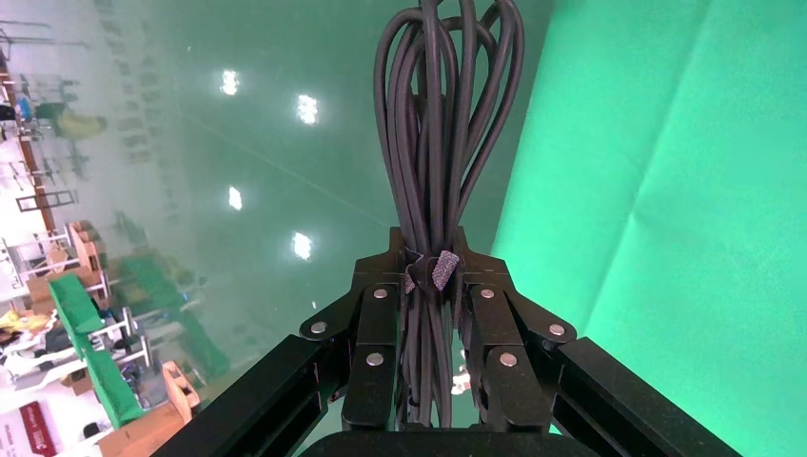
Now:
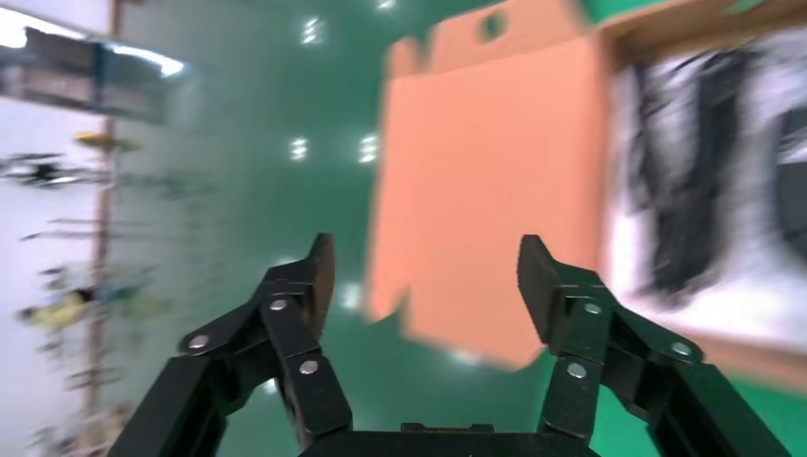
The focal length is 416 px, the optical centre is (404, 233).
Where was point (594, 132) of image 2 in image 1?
out of view
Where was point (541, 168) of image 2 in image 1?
out of view
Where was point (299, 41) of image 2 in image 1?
out of view
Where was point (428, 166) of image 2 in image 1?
out of view
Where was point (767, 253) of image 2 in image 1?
out of view
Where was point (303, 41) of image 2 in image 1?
out of view
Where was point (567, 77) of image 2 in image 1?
out of view
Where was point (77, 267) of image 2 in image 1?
out of view
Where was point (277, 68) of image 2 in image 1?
out of view
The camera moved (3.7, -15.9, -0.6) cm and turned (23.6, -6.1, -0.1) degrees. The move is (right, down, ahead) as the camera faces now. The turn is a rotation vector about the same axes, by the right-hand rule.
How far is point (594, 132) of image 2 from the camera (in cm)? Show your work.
Match in image 1: out of view, so can't triangulate
Depth by eye: about 33.0 cm
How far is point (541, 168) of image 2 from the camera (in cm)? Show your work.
Match in image 1: out of view, so can't triangulate
Depth by eye: about 35.2 cm
